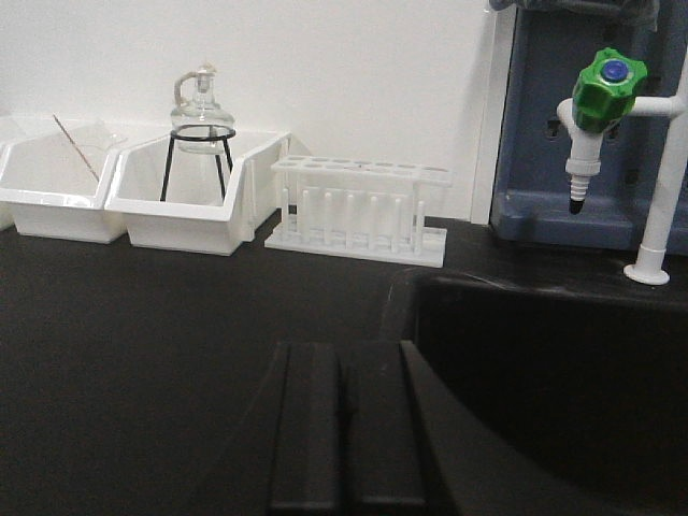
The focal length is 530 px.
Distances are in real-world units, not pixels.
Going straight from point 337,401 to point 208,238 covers 569mm.
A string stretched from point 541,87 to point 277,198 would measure 381mm.
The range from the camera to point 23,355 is 453mm.
